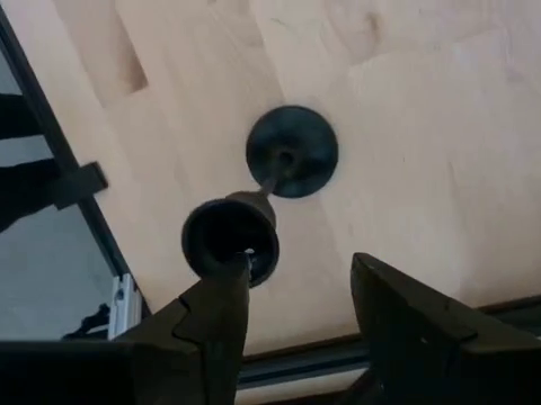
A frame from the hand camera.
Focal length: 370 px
Find the distance between the black frame rail at (102, 235) and the camera.
336 millimetres
distance from the black frame rail at (102, 235) to the surface at (86, 133)?
95 millimetres
Which is closer to where the photo was taken from, the surface at (86, 133) or the surface at (468, 33)?
the surface at (468, 33)
Depth of the surface at (34, 70) from the viewer?
303 millimetres
What's the camera depth reading for the surface at (239, 98)?
279 millimetres
how far is the surface at (239, 98) from the surface at (62, 140) in real life
166 millimetres
How far is the surface at (62, 140) from me, looking through this camera?
316 millimetres
